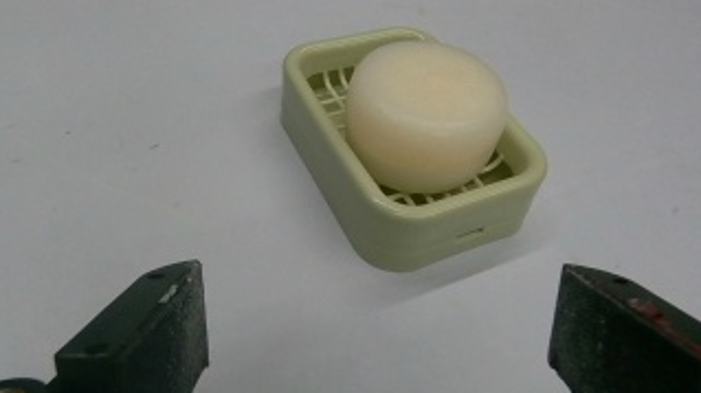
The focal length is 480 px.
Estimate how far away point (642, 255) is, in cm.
21.6
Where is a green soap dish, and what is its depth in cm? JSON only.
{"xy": [407, 229], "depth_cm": 18.2}
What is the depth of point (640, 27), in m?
0.333
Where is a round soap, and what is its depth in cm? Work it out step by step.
Pixel: (427, 93)
Opposite edges: (346, 117), (506, 117)
Span in pixels = 506 - 346 = 160 px
Actual span ≈ 6.4 cm
Depth = focal length × actual span / span in pixels = 480 × 6.4 / 160 = 19.2 cm
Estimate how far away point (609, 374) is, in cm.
7.9
